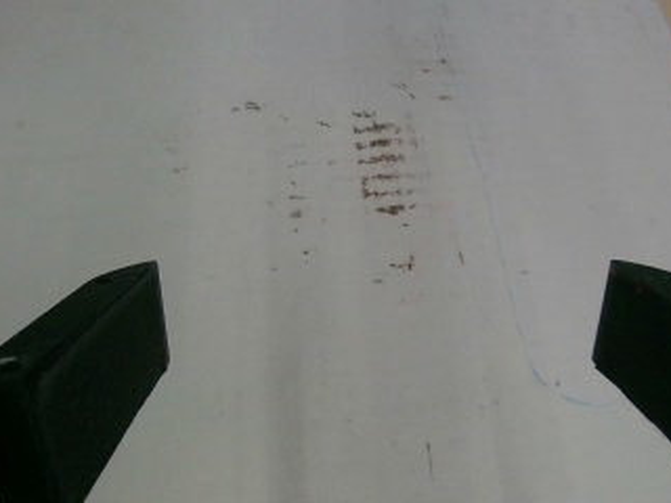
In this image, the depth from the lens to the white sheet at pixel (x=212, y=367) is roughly 214 millimeters.
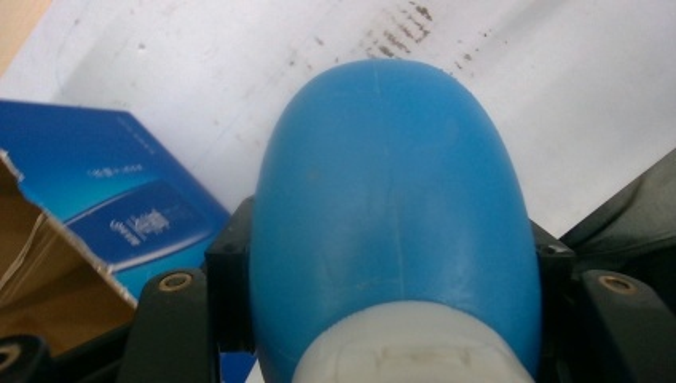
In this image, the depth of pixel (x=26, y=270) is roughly 214 millimeters.
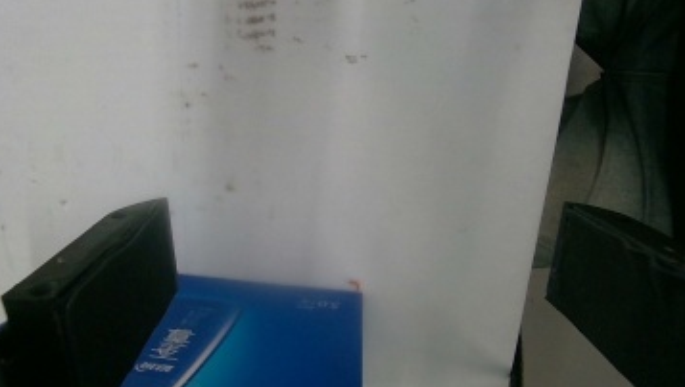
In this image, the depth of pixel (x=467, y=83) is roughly 322 millimeters.
